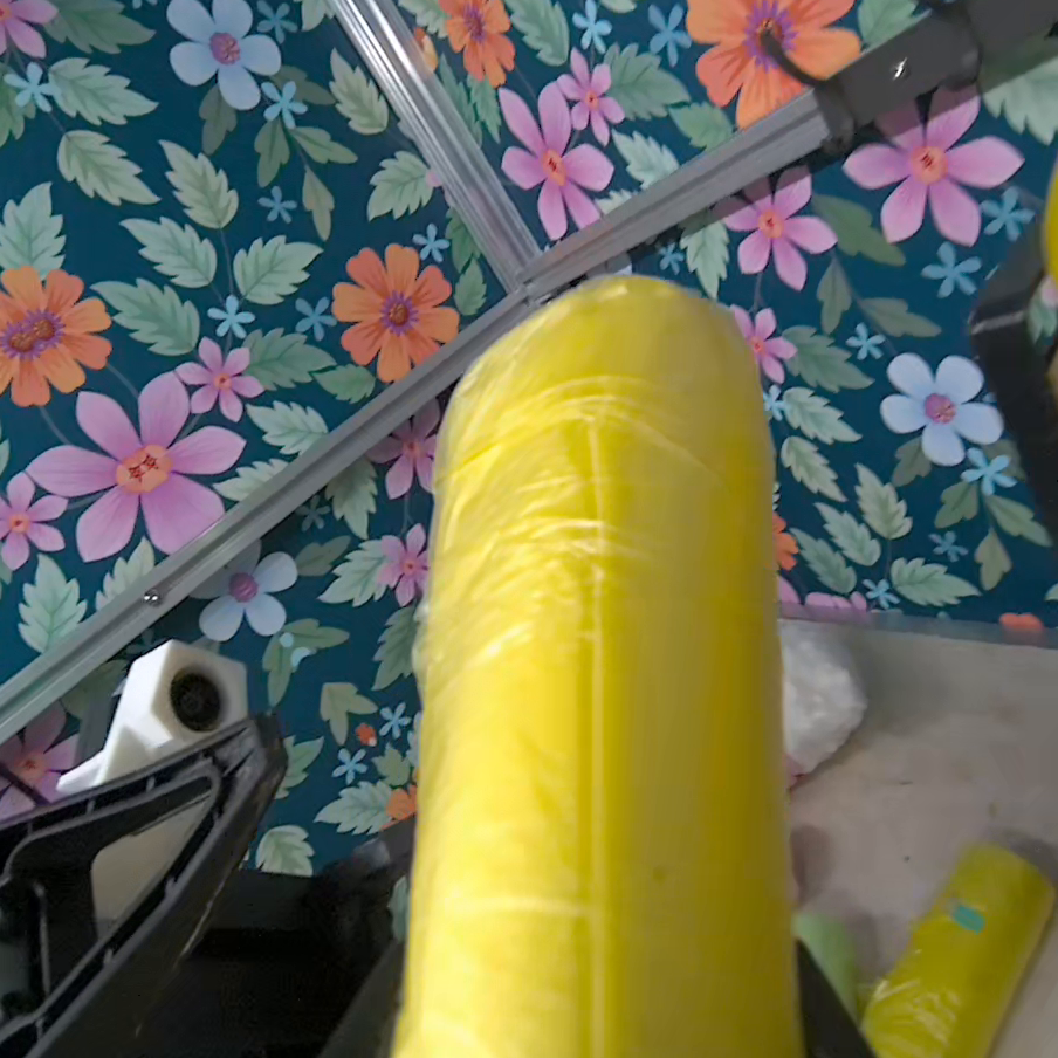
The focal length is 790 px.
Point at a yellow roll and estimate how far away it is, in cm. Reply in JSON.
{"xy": [596, 1056], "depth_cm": 6.8}
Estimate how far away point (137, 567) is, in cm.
64.1
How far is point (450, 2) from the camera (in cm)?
62.5
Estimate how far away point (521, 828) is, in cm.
7.9
